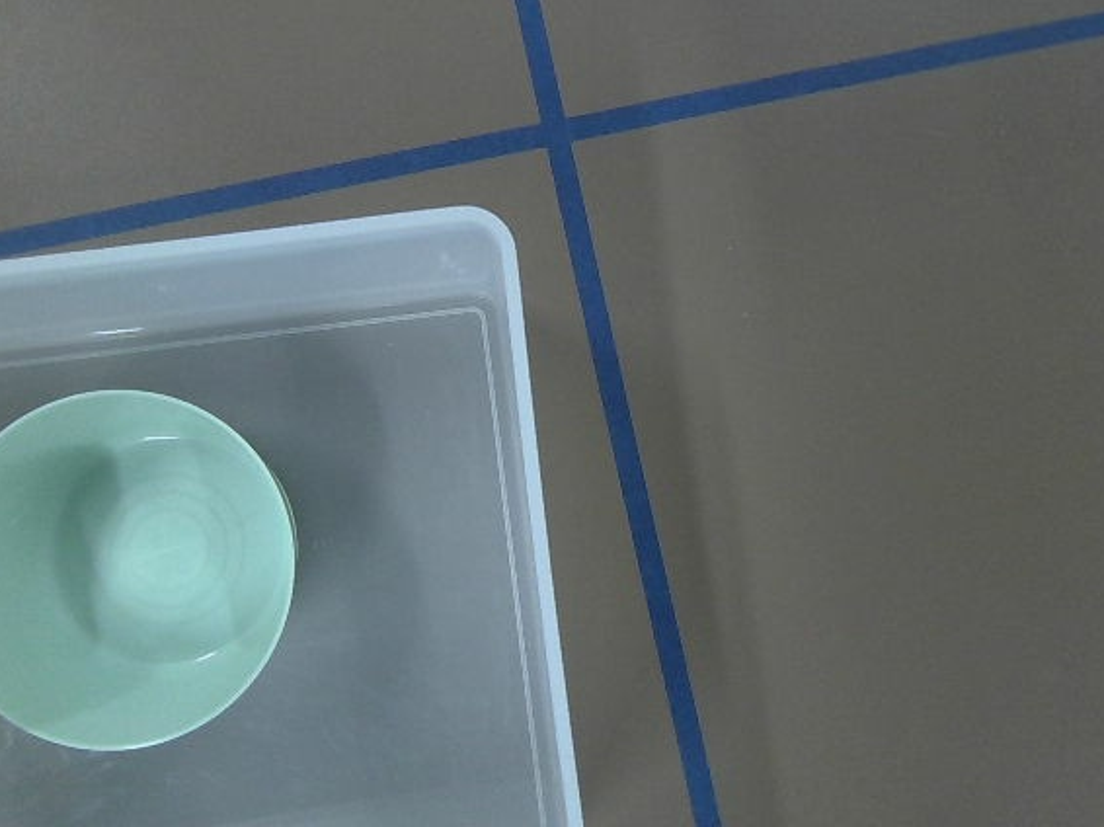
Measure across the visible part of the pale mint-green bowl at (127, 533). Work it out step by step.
Real span: about 11.8 cm
Edges: (127, 391), (127, 748)
Span in the image = 748 - 391 = 357 px
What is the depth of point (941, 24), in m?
0.376
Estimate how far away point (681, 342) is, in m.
0.362
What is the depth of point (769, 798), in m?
0.350
